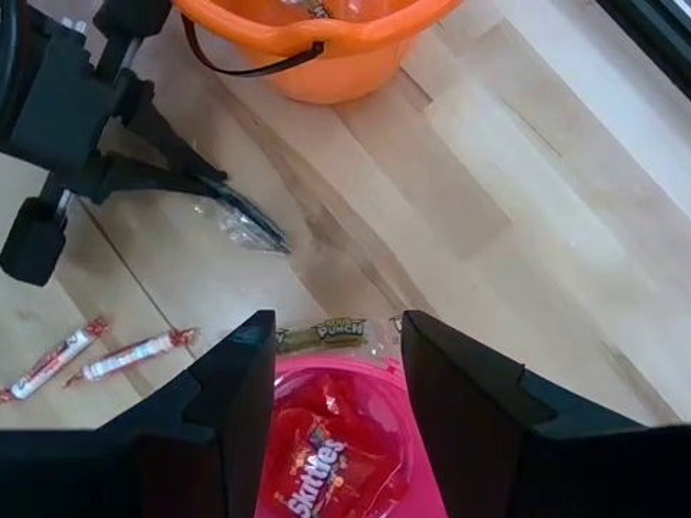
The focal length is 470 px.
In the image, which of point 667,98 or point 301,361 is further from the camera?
point 667,98

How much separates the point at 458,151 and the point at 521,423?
274 mm

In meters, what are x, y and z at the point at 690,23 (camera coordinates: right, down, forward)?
(0.215, -0.147, 0.309)

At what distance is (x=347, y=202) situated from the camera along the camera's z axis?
31.3cm

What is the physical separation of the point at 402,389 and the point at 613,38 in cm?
28.4

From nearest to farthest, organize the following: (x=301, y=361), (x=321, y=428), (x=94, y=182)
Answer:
(x=301, y=361) → (x=94, y=182) → (x=321, y=428)

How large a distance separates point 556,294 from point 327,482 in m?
0.185

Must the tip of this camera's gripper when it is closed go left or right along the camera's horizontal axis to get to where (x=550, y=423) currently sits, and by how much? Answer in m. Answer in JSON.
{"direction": "right", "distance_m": 0.025}

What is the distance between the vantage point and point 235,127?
315mm

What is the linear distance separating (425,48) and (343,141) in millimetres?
85

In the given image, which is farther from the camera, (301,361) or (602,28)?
(602,28)

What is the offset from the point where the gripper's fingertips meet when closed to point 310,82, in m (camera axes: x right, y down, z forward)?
(-0.021, -0.116, 0.150)

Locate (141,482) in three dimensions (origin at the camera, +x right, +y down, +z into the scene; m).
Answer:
(-0.016, 0.017, 0.035)

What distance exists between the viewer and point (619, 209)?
0.315 metres

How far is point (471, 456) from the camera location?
76 mm

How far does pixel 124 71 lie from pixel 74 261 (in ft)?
0.444

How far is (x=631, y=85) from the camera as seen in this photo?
32.1 cm

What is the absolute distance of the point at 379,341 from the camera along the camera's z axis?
11.94 inches

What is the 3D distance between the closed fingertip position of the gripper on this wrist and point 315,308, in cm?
19.9

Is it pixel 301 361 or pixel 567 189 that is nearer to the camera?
pixel 301 361

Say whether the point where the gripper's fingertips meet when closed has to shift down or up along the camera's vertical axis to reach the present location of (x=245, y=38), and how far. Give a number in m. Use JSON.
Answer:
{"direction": "up", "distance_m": 0.106}

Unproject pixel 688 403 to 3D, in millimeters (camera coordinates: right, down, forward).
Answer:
(211, 90, 307)

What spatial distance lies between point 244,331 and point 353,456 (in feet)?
0.733

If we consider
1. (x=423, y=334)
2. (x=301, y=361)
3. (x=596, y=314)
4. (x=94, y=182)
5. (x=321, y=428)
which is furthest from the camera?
(x=596, y=314)

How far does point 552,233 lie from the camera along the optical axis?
1.027 feet

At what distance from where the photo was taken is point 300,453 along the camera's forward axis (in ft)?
0.925

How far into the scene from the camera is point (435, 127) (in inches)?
12.48
